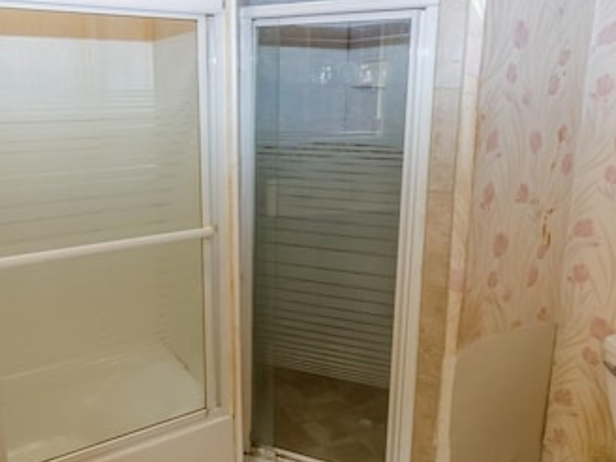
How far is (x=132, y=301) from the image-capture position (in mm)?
1723

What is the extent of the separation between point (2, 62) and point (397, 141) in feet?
4.25

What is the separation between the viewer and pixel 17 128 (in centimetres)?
136

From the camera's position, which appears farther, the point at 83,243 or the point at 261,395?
the point at 261,395

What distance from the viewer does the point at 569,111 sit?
1632mm

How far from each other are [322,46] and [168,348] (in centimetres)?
123

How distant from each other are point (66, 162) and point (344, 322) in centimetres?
112

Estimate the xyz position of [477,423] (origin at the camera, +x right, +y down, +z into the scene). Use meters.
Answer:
(0.51, 0.59, 1.71)

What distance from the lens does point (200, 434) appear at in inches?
65.4

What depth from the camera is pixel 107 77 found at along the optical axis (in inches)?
69.2

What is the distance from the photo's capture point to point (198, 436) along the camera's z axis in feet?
5.44

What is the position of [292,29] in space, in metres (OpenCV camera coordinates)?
(-0.06, -0.69, 1.66)

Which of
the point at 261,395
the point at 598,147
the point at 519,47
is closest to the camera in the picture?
the point at 519,47

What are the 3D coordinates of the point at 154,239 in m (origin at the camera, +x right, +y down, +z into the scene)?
(-0.50, 0.02, 1.56)

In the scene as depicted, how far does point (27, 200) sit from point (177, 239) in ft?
1.57

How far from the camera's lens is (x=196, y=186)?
5.26 ft

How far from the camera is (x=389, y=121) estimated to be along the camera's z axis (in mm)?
1663

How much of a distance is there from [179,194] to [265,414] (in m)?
0.93

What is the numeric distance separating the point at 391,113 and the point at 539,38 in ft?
1.46

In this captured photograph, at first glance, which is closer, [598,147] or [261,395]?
[598,147]

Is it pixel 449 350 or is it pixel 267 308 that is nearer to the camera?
pixel 449 350

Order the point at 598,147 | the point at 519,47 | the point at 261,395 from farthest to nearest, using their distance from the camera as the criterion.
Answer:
the point at 261,395 > the point at 598,147 > the point at 519,47

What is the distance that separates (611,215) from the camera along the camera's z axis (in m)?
1.70
